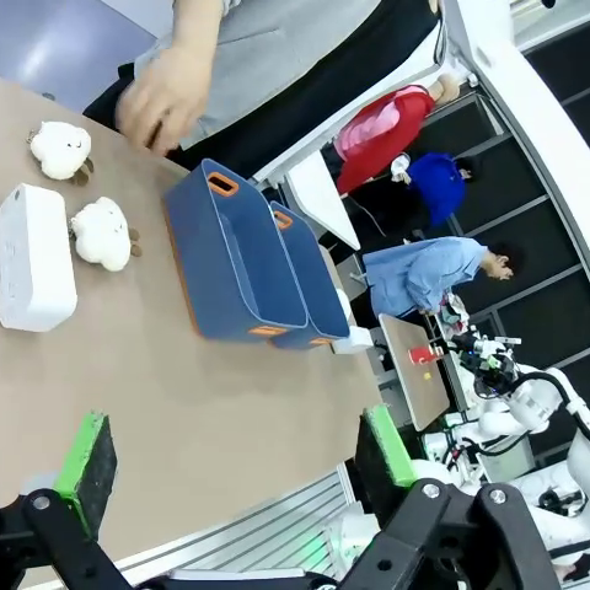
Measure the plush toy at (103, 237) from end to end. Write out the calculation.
Real size ≈ 8.4 cm
Edges: (83, 209), (124, 266)
Size in pixels = sqrt((124 - 83)^2 + (266 - 209)^2) = 70 px
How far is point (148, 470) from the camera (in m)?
0.46
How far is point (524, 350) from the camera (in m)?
4.17
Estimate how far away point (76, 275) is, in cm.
48.9
